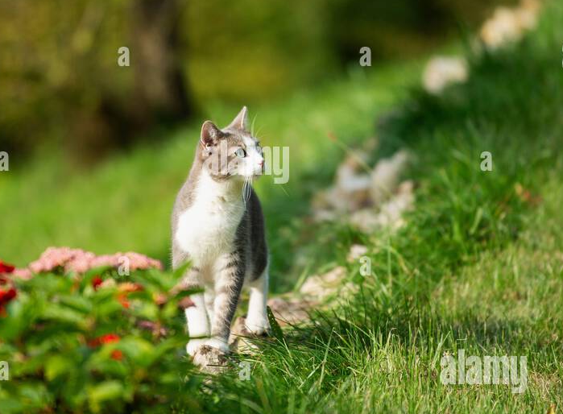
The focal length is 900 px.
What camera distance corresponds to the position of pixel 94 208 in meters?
7.99

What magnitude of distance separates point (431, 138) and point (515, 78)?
3.31ft

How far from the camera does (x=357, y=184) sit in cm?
556

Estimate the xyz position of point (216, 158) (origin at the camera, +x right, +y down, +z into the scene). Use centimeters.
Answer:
(-23, -17, 323)

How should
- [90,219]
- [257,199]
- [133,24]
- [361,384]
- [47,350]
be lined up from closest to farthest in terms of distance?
[47,350], [361,384], [257,199], [90,219], [133,24]

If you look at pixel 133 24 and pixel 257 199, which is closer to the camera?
pixel 257 199

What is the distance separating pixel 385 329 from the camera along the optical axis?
3682mm

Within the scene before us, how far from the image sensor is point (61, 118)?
36.1ft

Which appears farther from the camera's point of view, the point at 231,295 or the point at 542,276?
the point at 542,276

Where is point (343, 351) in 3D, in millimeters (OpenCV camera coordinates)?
(234, 548, 3436)

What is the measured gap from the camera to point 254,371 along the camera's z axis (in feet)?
10.4

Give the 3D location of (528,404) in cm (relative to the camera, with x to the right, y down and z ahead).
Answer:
(90, 72, 333)

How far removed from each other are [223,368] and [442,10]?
45.8ft

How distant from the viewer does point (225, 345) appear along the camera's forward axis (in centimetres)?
333

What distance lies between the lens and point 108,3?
10665 millimetres

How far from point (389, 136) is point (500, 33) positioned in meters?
3.17

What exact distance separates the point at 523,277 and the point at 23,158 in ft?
32.6

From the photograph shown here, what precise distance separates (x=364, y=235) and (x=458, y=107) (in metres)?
1.64

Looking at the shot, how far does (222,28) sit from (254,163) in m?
14.5

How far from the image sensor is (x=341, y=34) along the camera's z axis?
16485 millimetres

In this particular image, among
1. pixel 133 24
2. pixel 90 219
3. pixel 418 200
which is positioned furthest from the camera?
pixel 133 24

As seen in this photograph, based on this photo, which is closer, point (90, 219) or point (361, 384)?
point (361, 384)

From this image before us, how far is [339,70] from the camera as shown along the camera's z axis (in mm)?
15886
